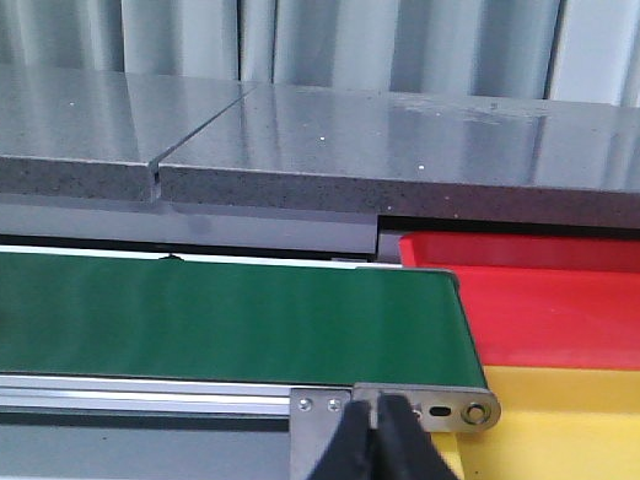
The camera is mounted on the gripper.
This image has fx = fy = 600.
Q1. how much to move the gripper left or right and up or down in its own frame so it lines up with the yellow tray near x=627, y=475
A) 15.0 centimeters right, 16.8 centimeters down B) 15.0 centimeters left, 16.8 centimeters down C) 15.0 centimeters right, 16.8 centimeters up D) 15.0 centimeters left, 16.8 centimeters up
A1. A

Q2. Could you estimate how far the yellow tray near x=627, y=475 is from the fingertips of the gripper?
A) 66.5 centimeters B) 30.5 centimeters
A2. B

